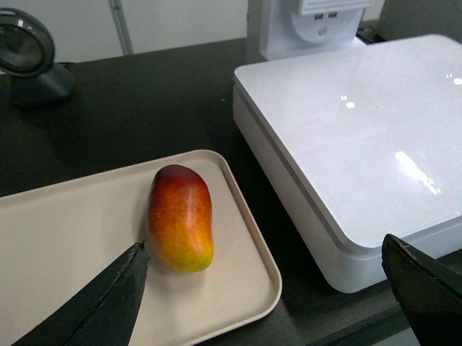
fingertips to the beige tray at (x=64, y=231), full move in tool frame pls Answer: It's 19.6 centimetres left, 14.0 centimetres down and 16.6 centimetres forward in the gripper's frame.
